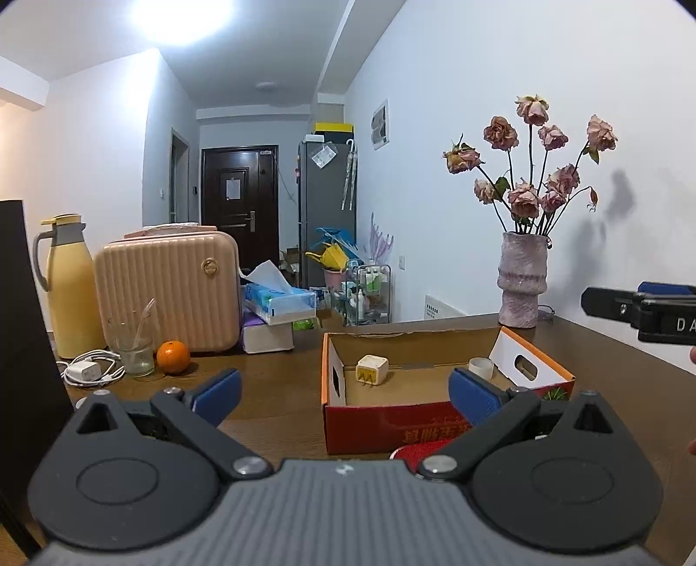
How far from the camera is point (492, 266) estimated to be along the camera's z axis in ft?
3.945

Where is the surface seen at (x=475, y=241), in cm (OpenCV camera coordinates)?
(54.9, -20.8, 130.5)

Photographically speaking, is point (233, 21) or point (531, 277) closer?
point (531, 277)

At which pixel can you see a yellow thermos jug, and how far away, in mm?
(70, 288), 495 mm

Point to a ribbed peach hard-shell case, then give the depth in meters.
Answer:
(170, 292), 0.547 meters

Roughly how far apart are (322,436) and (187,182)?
13.996 ft

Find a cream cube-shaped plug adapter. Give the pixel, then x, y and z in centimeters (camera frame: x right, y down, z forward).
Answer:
(372, 369), at (4.0, 12.3, 49.7)

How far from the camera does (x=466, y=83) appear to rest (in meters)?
1.171

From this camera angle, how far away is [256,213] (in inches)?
182.21

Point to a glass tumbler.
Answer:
(131,344)

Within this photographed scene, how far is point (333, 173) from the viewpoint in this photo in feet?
10.158

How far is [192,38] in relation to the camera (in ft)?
6.600

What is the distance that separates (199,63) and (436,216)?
9.687ft

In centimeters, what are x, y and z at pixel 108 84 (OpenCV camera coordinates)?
(-221.1, -191.1, 193.6)

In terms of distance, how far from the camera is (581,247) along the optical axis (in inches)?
28.94

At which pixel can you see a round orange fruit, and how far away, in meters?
(173,357), 0.501 meters

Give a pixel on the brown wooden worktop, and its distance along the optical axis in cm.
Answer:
(279, 392), 48.0 cm

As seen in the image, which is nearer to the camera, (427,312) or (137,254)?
(137,254)

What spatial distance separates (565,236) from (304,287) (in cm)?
283.8

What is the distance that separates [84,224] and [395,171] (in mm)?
1961

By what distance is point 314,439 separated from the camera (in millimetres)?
369

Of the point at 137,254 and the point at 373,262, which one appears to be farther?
the point at 373,262

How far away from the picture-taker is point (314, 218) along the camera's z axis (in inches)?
123.75
